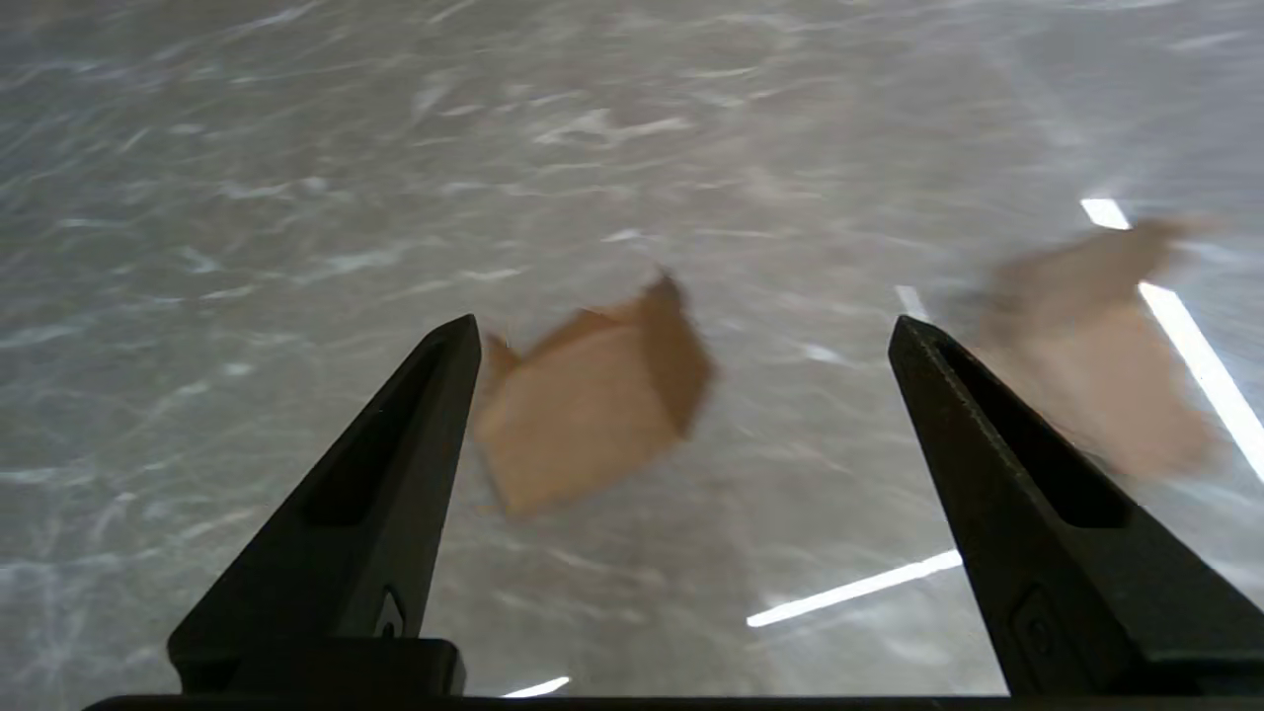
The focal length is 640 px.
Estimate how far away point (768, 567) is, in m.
0.259
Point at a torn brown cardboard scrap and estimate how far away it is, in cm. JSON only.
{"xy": [590, 406], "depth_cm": 28.6}
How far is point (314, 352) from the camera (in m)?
0.296
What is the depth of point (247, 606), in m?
0.066
